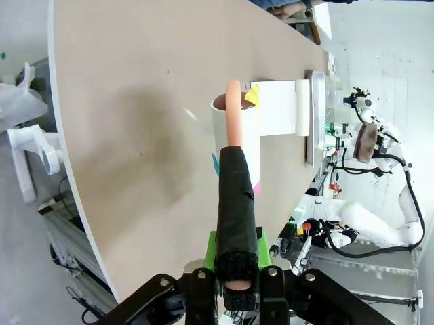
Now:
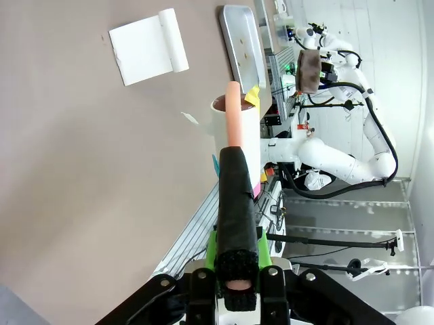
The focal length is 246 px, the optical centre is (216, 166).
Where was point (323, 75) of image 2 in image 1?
[377, 147]
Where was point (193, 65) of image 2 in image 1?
hidden
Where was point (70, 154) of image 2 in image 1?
[212, 191]
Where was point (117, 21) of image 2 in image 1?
[255, 74]
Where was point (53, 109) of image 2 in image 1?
[209, 146]
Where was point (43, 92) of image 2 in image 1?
[205, 128]
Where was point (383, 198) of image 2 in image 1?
[393, 264]
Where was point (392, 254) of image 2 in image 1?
[413, 310]
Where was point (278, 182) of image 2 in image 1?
[309, 237]
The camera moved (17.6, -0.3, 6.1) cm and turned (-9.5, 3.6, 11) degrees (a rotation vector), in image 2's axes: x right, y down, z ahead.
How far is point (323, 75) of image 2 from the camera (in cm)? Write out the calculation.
Same point in image 1: (377, 147)
Lens distortion: too large to triangulate
Estimated depth ≈ 87.5 cm
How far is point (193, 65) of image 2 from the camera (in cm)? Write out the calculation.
Same point in image 1: hidden, so can't triangulate
Estimated depth ≈ 55.8 cm
